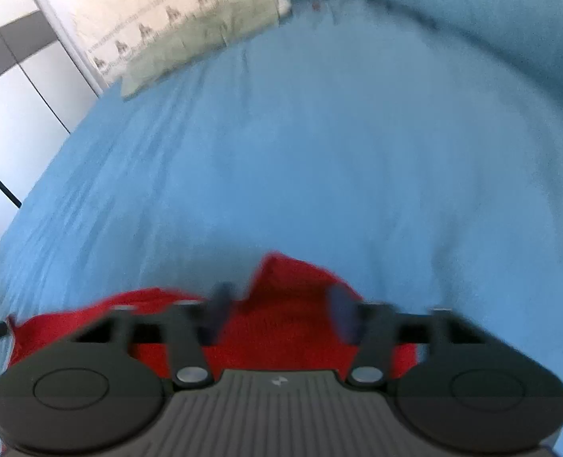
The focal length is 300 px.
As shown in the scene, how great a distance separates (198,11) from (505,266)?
1316 millimetres

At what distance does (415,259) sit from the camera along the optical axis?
17.6 cm

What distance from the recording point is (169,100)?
0.63m

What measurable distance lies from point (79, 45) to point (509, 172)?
5.494 feet

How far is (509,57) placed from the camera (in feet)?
0.75

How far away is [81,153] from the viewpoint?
72.9 cm

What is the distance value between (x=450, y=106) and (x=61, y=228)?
0.64m

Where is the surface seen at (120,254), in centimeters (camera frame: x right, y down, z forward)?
(-19.1, 3.2, 31.5)

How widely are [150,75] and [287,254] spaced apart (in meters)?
0.88

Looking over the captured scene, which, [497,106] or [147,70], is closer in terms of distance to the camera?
[497,106]

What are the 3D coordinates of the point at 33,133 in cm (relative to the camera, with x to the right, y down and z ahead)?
(-107.4, -41.0, 90.2)

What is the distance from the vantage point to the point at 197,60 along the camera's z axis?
0.77 m

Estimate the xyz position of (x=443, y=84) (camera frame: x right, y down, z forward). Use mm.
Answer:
(176, -156, 260)

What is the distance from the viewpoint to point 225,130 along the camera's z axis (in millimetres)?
393

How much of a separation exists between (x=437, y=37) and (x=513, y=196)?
0.32 meters

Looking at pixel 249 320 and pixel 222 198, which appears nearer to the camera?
pixel 249 320

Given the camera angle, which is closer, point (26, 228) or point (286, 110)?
point (286, 110)

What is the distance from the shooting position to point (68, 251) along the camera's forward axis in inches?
15.24

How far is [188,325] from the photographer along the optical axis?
0.265 ft

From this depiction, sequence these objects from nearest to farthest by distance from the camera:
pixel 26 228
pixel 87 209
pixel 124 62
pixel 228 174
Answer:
pixel 228 174, pixel 87 209, pixel 26 228, pixel 124 62

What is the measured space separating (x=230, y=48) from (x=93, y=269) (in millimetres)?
701

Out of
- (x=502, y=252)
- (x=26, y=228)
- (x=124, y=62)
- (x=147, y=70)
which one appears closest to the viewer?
(x=502, y=252)

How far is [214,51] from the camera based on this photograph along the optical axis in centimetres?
74.8
